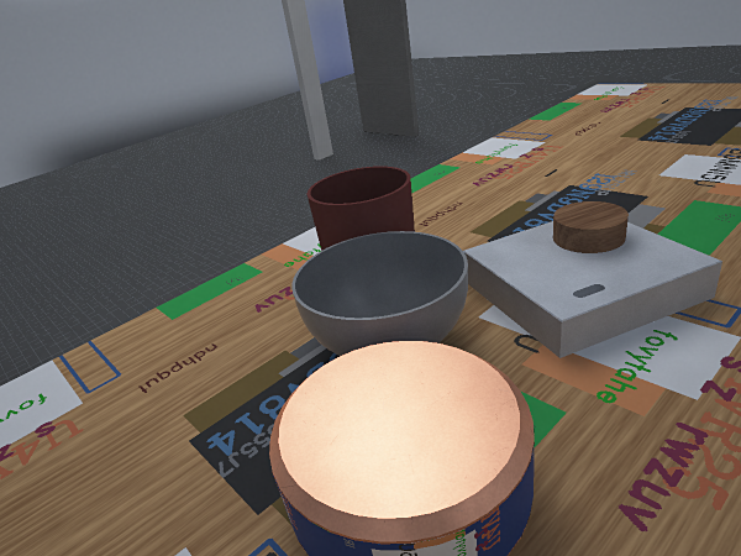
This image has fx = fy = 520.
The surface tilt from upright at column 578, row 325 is 0 deg.
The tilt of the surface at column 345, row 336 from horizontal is 84 deg.
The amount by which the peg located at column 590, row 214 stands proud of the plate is 13 mm.
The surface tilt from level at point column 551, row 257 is 0 deg.
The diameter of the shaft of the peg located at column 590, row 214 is 35 mm.
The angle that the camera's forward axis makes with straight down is 61 deg.
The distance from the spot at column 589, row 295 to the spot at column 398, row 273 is 95 mm.
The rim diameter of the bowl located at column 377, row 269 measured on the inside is 78 mm.
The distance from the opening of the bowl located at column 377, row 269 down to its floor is 38 mm.
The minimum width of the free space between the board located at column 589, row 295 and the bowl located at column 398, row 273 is 21 mm.
